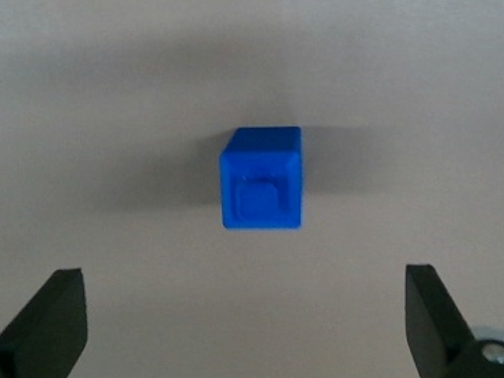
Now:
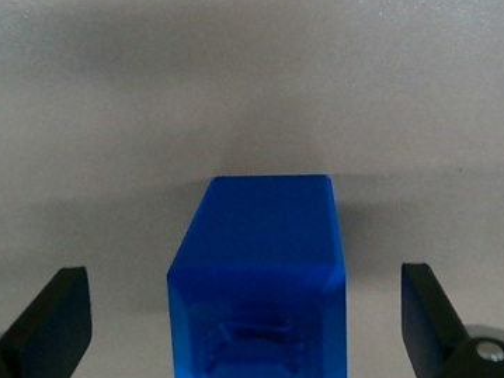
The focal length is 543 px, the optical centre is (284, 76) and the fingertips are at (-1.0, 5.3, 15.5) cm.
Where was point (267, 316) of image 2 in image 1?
[265, 175]
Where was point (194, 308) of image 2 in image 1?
[231, 169]
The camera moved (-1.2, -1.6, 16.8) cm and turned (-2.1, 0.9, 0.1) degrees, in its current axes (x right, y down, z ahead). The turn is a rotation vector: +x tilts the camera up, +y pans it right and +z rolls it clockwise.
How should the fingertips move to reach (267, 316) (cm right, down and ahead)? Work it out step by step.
Same point in image 1: (265, 175)
Lens distortion: small
Corrected for the turn = (265, 175) rotated by (2.1, -0.9, -0.1) degrees = (257, 155)
Disparity in y = 155 - 316 = -161 px
Pixels from centre = 155 - 76 = 79 px
Depth = (focal length · move down - pixels from centre · move ahead) / disparity = (543 · (-1.6) - 79 · 16.8) / (-161) = (-868.8 - 1327.2) / (-161) = -2196 / (-161) = 13.6 cm
Right of the camera = (x - centre x) · depth / focal length = (267 - 284) · 13.6 / 543 = -0.4 cm
Down from the camera = (y - centre y) · depth / focal length = (316 - 76) · 13.6 / 543 = 6.0 cm
From the fingertips = (right, down, depth) - fingertips = (-0.4, 6.0, 13.6) - (-1.0, 5.3, 15.5) = (0.6, 0.7, -1.9) cm
If I closed now, would that point be between the fingertips? yes
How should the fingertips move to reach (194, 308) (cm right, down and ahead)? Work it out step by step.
Same point in image 1: (231, 169)
Lens distortion: small
Corrected for the turn = (231, 169) rotated by (2.1, -0.9, -0.1) degrees = (223, 149)
Disparity in y = 149 - 308 = -159 px
Pixels from centre = 149 - 76 = 73 px
Depth = (focal length · move down - pixels from centre · move ahead) / disparity = (543 · (-1.6) - 73 · 16.8) / (-159) = (-868.8 - 1226.4) / (-159) = -2095.2 / (-159) = 13.2 cm
Right of the camera = (x - centre x) · depth / focal length = (194 - 284) · 13.2 / 543 = -2.2 cm
Down from the camera = (y - centre y) · depth / focal length = (308 - 76) · 13.2 / 543 = 5.6 cm
From the fingertips = (right, down, depth) - fingertips = (-2.2, 5.6, 13.2) - (-1.0, 5.3, 15.5) = (-1.2, 0.3, -2.3) cm
If I closed now, would that point be between the fingertips? yes
